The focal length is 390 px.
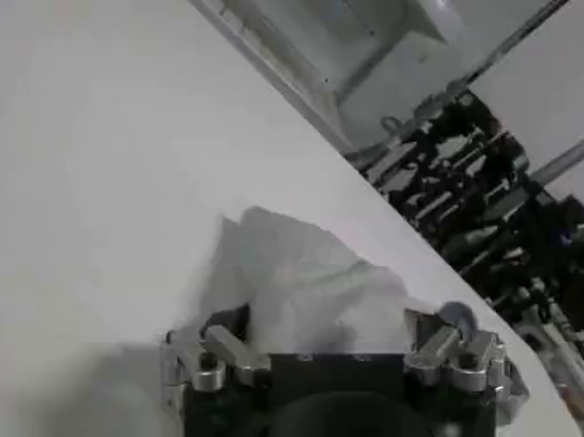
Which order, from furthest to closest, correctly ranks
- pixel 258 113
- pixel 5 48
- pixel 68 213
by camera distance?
pixel 258 113
pixel 5 48
pixel 68 213

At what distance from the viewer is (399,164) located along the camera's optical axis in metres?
1.179

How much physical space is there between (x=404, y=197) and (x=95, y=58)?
0.986 metres

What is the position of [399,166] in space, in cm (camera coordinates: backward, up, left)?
(-117.4, 15.5, -32.2)

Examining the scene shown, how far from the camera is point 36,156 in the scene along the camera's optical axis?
0.197m

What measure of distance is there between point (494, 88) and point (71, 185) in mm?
1698

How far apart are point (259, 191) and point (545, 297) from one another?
1563 millimetres

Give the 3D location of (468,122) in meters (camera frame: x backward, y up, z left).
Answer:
(-1.109, 0.274, -0.503)

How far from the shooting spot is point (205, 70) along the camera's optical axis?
0.425 m

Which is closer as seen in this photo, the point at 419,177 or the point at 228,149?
the point at 228,149

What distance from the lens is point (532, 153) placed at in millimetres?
1759

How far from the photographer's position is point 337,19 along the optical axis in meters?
1.178

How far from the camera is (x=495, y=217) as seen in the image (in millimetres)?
1482

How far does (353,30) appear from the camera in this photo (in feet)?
3.930

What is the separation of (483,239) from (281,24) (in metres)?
1.059

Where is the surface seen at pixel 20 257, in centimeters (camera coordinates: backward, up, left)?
(-17.1, -1.7, 11.7)

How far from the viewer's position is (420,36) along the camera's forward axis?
110.1 centimetres

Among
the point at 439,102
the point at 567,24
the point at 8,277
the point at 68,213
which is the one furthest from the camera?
the point at 567,24

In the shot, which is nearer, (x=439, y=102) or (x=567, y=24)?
(x=439, y=102)

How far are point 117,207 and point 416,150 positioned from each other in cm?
108.6

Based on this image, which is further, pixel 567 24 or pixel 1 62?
pixel 567 24

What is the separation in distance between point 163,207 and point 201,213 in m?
0.032

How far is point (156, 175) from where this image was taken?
0.259 m
